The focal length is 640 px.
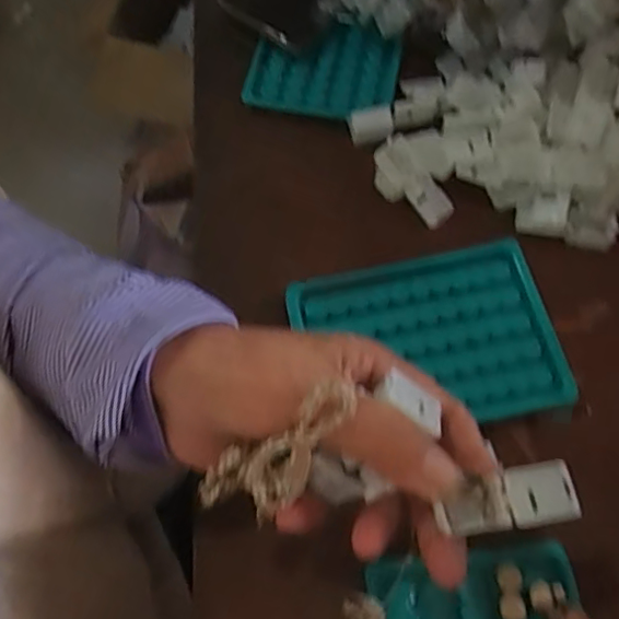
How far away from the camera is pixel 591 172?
1.213 ft

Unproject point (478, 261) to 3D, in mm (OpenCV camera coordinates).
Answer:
(95, -27, 361)

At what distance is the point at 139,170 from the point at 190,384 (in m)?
0.763

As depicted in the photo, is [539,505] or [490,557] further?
[490,557]

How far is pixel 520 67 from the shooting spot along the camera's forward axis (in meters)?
0.386

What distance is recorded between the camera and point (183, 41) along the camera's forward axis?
145.7 centimetres

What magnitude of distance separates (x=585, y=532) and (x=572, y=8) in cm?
28.3

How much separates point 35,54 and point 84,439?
65.95 inches

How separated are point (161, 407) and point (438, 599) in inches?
6.13

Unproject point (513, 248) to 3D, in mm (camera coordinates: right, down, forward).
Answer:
(114, -34, 357)

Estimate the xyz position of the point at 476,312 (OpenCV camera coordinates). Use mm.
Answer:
(92, 2, 352)

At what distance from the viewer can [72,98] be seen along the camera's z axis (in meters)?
1.656

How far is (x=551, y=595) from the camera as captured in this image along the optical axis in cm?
29.2

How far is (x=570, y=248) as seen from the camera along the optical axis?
0.370m

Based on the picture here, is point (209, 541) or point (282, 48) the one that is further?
point (282, 48)

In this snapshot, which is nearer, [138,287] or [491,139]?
[138,287]

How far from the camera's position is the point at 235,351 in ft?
0.822

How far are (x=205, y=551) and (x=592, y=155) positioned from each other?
30.0cm

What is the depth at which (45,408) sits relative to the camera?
0.935 ft

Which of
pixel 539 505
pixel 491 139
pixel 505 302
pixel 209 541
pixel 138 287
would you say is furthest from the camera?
pixel 491 139

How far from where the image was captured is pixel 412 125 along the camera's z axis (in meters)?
0.410

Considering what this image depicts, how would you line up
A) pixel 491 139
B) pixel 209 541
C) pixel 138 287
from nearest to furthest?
1. pixel 138 287
2. pixel 209 541
3. pixel 491 139

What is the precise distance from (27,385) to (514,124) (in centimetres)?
30.4
